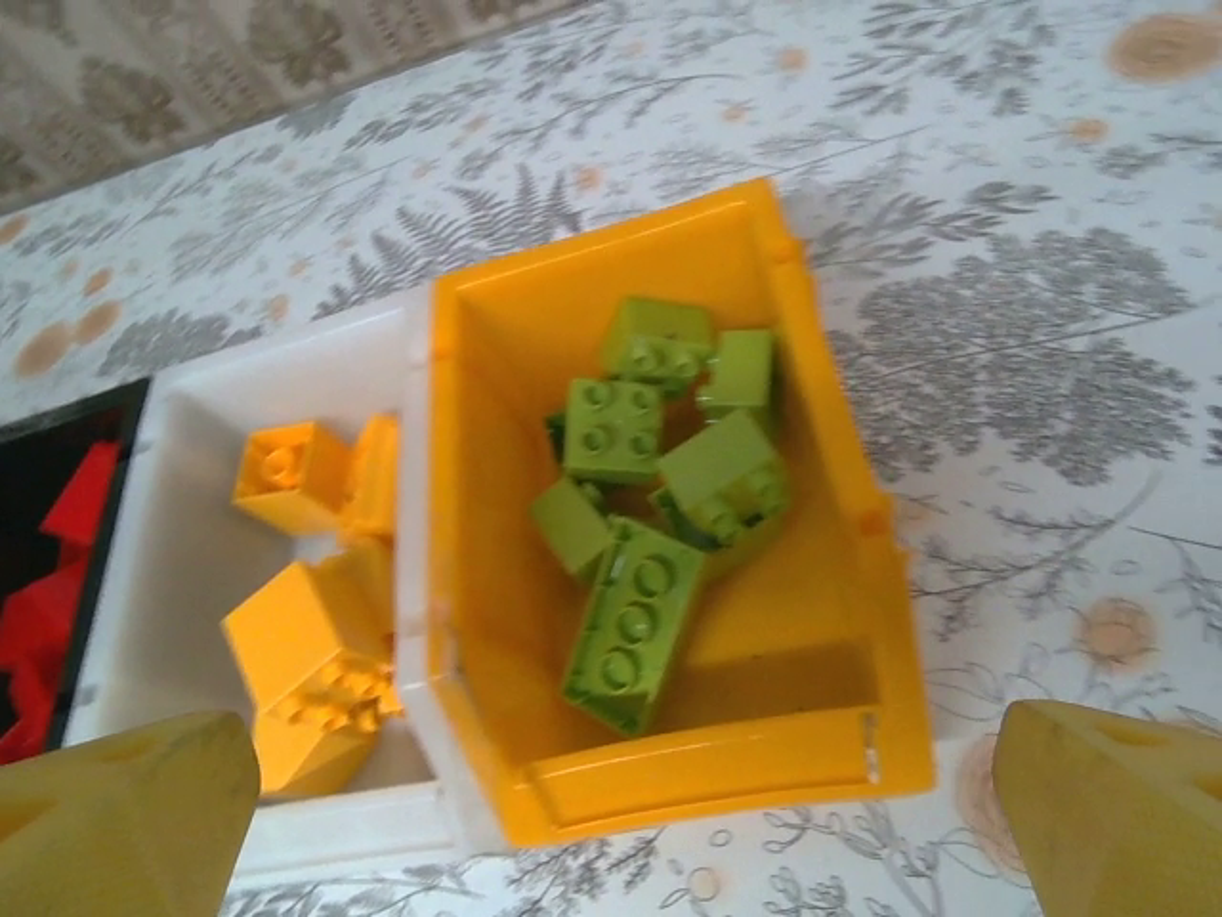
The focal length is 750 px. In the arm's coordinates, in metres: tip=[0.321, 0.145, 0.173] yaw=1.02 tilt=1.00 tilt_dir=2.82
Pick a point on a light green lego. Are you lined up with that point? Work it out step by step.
Light green lego: pixel (659, 342)
Where the gripper would land if lowered vertically: (792, 823)
Gap right in the image ~ -0.020 m
Gap up in the image ~ 0.150 m
Image right, in the arm's axes = (cos(yaw), sin(yaw)) = (cos(1.02), sin(1.02)) = (0.523, 0.852)
Image up, in the arm's axes = (-sin(yaw), cos(yaw)) = (-0.852, 0.523)
Move = gap right * image right + gap up * image up = -0.020 * (0.523, 0.852) + 0.150 * (-0.852, 0.523) = (-0.138, 0.061) m
New position = tip + move = (0.321, 0.145) + (-0.138, 0.061) = (0.183, 0.206) m
Length of the move = sqrt((-0.138)**2 + 0.061**2) = 0.151 m
Lined up (within 0.02 m)? 0.151 >= 0.02, so no
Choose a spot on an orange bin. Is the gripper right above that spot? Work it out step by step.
Orange bin: pixel (795, 696)
Where the gripper would land if lowered vertically: (792, 823)
Gap right in the image ~ 0.006 m
Gap up in the image ~ 0.036 m
Image right, in the arm's axes = (cos(yaw), sin(yaw)) = (cos(1.02), sin(1.02)) = (0.523, 0.852)
Image up, in the arm's axes = (-sin(yaw), cos(yaw)) = (-0.852, 0.523)
Move = gap right * image right + gap up * image up = 0.006 * (0.523, 0.852) + 0.036 * (-0.852, 0.523) = (-0.028, 0.024) m
New position = tip + move = (0.321, 0.145) + (-0.028, 0.024) = (0.293, 0.169) m
Length of the move = sqrt((-0.028)**2 + 0.024**2) = 0.037 m
Lined up (within 0.02 m)? 0.037 >= 0.02, so no
